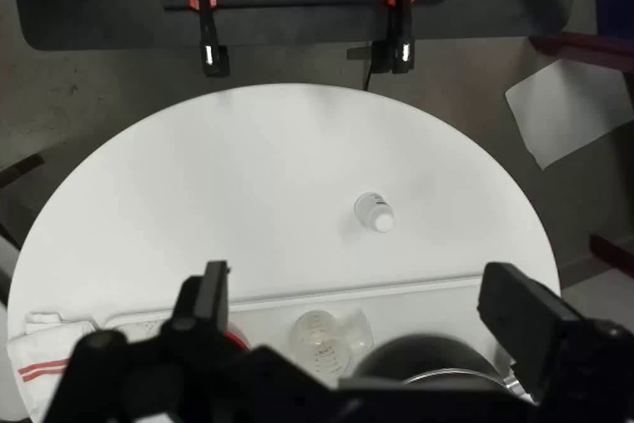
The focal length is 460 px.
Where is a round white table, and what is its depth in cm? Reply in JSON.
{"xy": [239, 188], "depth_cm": 66.4}
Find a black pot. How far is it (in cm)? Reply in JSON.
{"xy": [422, 357], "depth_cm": 70.5}
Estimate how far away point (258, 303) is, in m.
0.721
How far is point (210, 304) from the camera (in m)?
0.127
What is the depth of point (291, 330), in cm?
74.8
